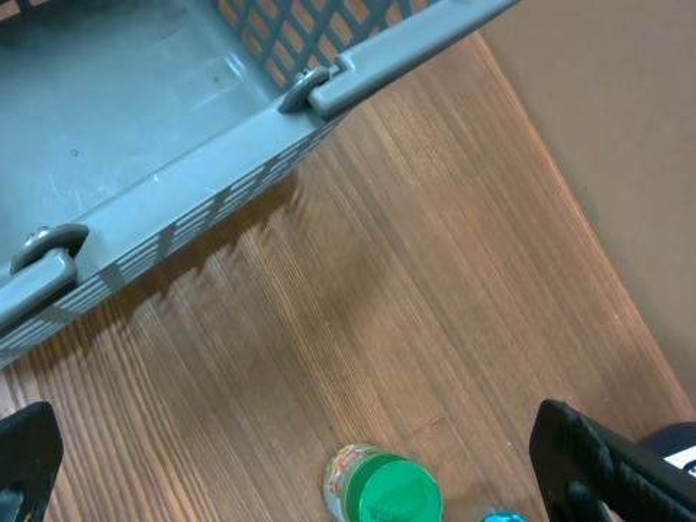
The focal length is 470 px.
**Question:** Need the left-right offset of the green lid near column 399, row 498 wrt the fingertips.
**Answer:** Right by 7.2 centimeters

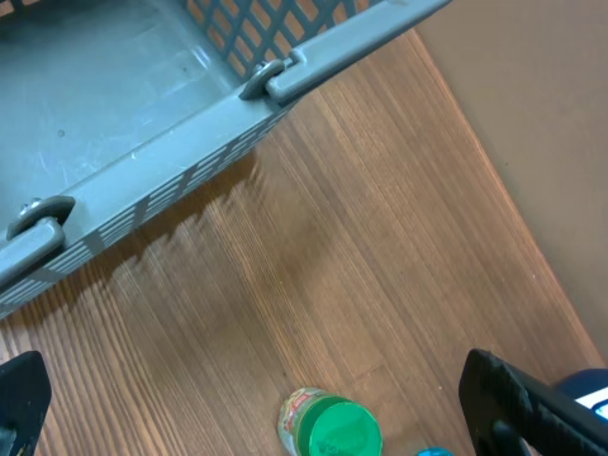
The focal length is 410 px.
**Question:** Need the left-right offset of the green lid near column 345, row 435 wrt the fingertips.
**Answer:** Right by 7.3 centimeters

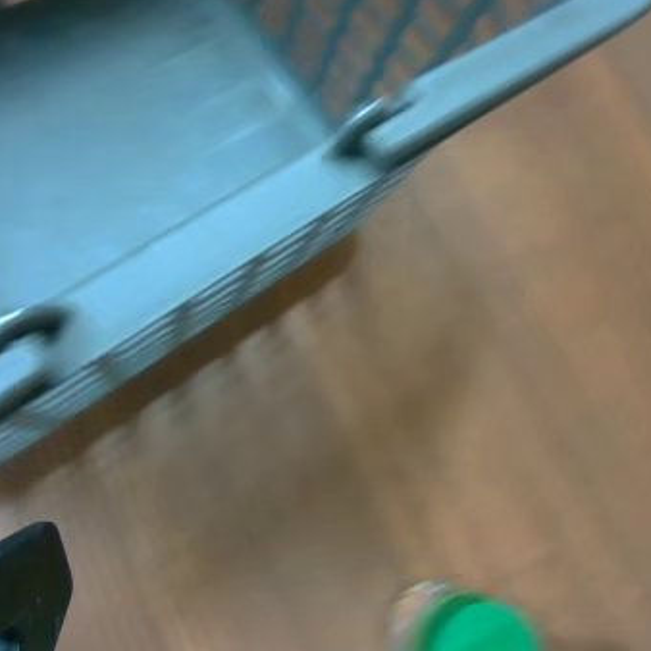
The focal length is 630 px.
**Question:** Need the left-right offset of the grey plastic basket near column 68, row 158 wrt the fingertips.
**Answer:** Left by 19.6 centimeters

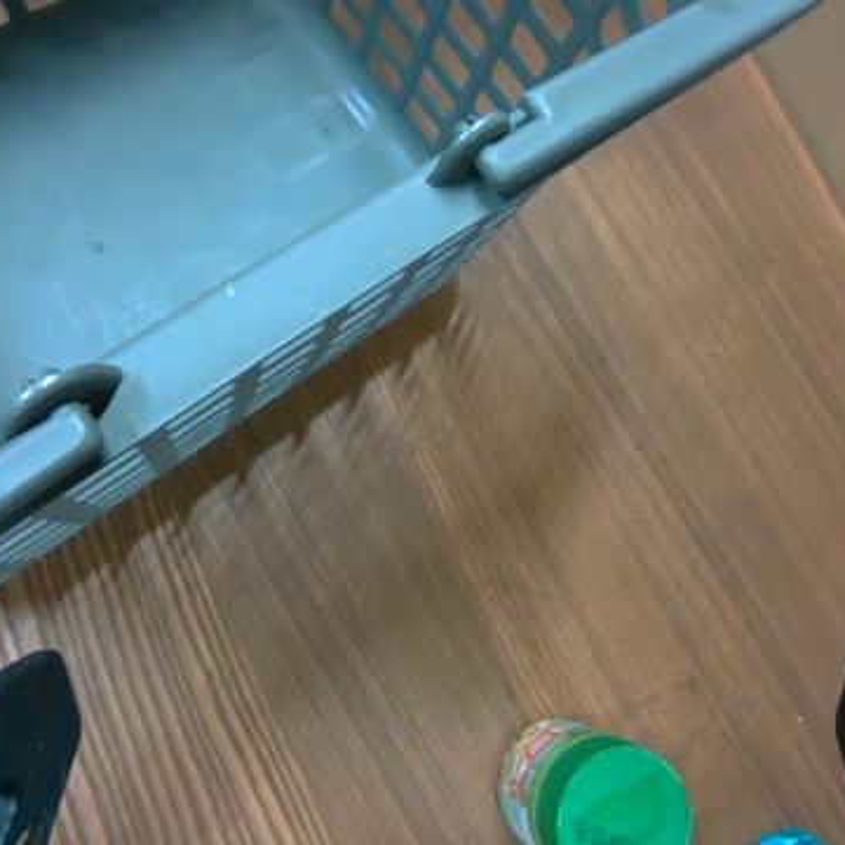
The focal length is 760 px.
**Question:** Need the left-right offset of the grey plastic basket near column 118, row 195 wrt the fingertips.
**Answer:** Left by 17.6 centimeters

